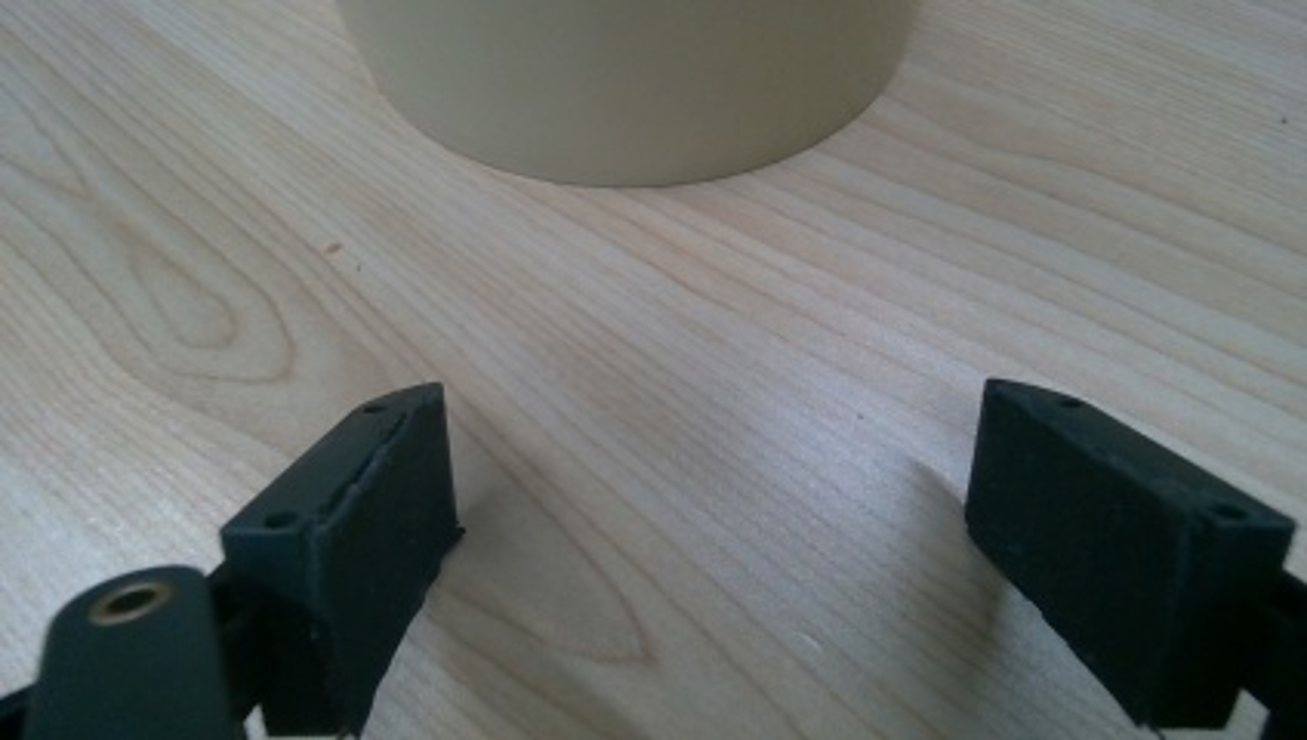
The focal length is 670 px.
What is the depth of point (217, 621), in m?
0.055
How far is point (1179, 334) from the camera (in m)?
0.118
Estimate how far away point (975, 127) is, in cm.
14.4
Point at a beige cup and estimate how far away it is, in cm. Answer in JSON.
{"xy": [584, 90], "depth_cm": 11.6}
